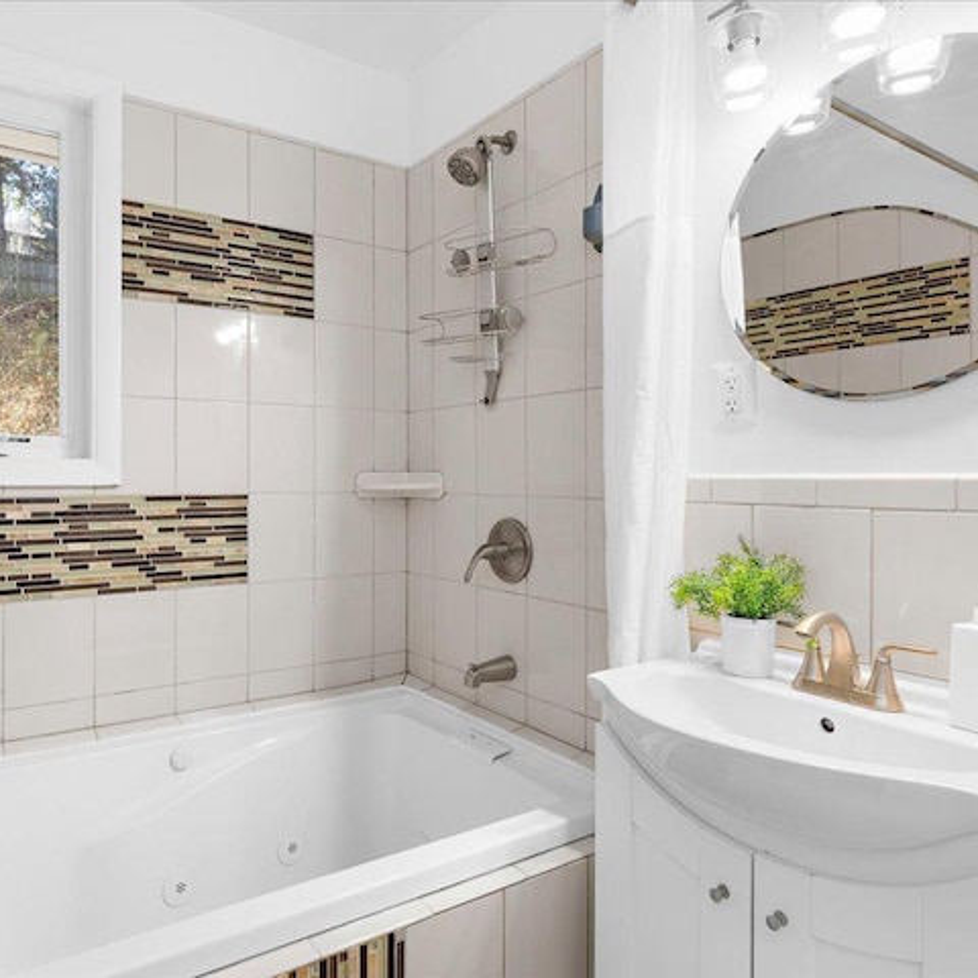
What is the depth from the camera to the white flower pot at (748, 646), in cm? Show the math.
Edge pixels: (747, 618), (747, 678)
True size across the line of sight ≈ 10.4 cm
Size in pixels = 678 - 618 = 60 px
Focal length ≈ 750 px
Distance = focal length * true size / size in pixels = 750 * 10.4 / 60 = 130.0 cm
